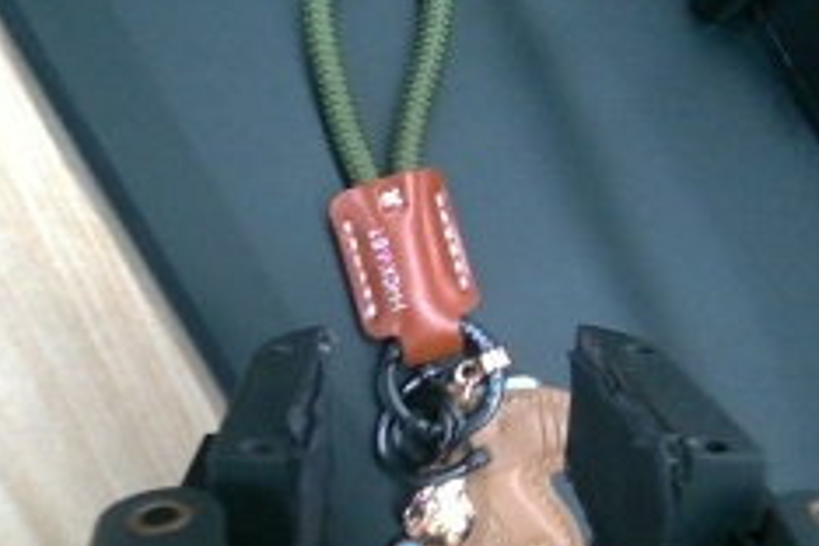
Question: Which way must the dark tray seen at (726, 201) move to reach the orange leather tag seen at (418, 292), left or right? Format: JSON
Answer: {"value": "left"}

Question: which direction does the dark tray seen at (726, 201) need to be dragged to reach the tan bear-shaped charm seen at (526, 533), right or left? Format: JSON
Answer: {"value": "left"}

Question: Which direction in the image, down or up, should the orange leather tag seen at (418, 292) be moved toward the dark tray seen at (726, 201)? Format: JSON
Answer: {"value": "up"}

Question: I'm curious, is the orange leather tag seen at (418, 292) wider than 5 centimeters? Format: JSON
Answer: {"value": false}

